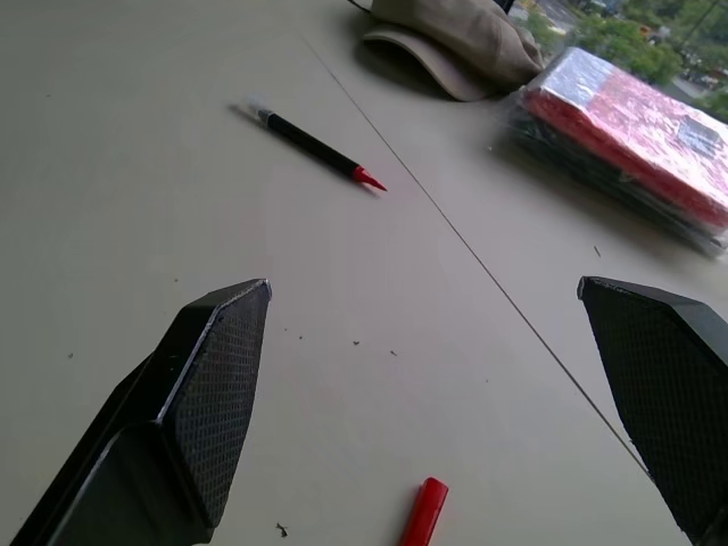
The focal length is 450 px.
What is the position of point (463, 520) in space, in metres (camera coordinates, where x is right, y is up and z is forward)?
(0.044, -0.103, 0.184)

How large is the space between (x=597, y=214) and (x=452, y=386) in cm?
25.0

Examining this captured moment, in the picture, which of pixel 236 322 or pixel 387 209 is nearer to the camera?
pixel 236 322

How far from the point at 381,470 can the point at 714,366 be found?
0.497 ft

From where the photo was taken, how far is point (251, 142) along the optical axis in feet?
1.054

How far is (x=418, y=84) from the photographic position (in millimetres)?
468

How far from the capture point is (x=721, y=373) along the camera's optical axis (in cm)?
6.1

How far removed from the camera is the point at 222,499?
7.2cm

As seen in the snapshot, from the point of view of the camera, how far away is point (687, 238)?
0.392 metres

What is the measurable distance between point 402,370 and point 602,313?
14.5cm

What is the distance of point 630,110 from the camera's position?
1.393 ft

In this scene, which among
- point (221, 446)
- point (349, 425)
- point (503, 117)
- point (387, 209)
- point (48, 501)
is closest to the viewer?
point (48, 501)

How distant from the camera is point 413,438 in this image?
0.204 m

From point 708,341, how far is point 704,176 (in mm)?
421

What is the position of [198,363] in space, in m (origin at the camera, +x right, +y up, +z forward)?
(-0.024, -0.014, 0.067)

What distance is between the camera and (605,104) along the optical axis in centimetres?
41.6

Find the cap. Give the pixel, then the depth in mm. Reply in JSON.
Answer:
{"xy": [425, 512], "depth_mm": 182}

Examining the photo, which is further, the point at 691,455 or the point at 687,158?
the point at 687,158
